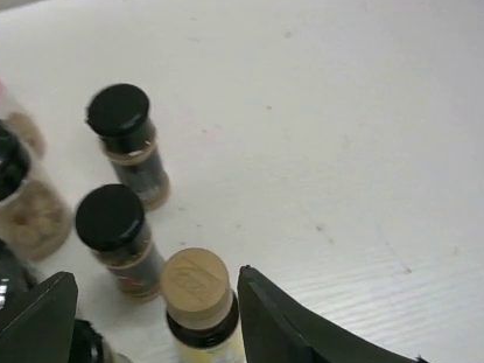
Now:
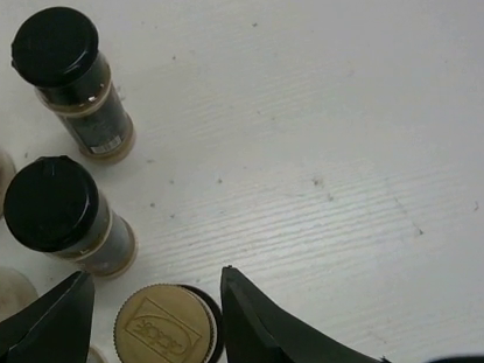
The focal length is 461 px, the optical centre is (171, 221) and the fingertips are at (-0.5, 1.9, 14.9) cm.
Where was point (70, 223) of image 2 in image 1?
[121, 231]
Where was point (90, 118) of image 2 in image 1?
[137, 167]
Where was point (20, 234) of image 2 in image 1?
[84, 234]
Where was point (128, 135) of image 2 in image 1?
[165, 187]
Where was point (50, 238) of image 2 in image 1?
[105, 240]
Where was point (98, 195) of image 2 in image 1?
[144, 217]
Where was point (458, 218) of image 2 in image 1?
[442, 260]
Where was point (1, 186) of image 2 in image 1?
[61, 221]
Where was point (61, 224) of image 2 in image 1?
[114, 230]
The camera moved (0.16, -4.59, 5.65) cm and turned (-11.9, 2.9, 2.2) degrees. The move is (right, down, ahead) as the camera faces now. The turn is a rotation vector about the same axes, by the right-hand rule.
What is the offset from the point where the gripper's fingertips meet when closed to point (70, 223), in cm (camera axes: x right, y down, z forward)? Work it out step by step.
In image 1: (121, 231)
Lens distortion: small
With the camera's turn undone = (121, 231) rotated by (11.9, -2.9, -2.2) degrees = (95, 136)
Shift in y = 136 - 223 = -87 px
Pixels from centre = 136 - 221 = -85 px
Depth = (focal length * move down - pixels from centre * move ahead) / shift = (461 * (-4.59) - (-85) * 5.65) / (-87) = (-2115.99 - (-480.25)) / (-87) = -1635.74 / (-87) = 18.8 cm
Right of the camera = (x - centre x) * depth / focal length = (70 - 171) * 18.8 / 461 = -4.1 cm
Down from the camera = (y - centre y) * depth / focal length = (223 - 221) * 18.8 / 461 = 0.1 cm
Offset = (right, down, depth) - fingertips = (-4.1, 0.1, 18.8) - (-0.5, 1.9, 14.9) = (-3.6, -1.8, 3.9) cm
If I closed now, would that point be between the fingertips? no
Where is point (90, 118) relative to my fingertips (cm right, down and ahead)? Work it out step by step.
In image 1: (137, 167)
Lens distortion: small
With the camera's turn undone = (137, 167) rotated by (11.9, -2.9, -2.2) degrees = (107, 67)
Shift in y = 67 - 118 = -51 px
Pixels from centre = 67 - 221 = -154 px
Depth = (focal length * move down - pixels from centre * move ahead) / shift = (461 * (-4.59) - (-154) * 5.65) / (-51) = (-2115.99 - (-870.1)) / (-51) = -1245.89 / (-51) = 24.4 cm
Right of the camera = (x - centre x) * depth / focal length = (90 - 171) * 24.4 / 461 = -4.3 cm
Down from the camera = (y - centre y) * depth / focal length = (118 - 221) * 24.4 / 461 = -5.5 cm
Offset = (right, down, depth) - fingertips = (-4.3, -5.5, 24.4) - (-0.5, 1.9, 14.9) = (-3.8, -7.4, 9.5) cm
If I closed now, would that point be between the fingertips? no
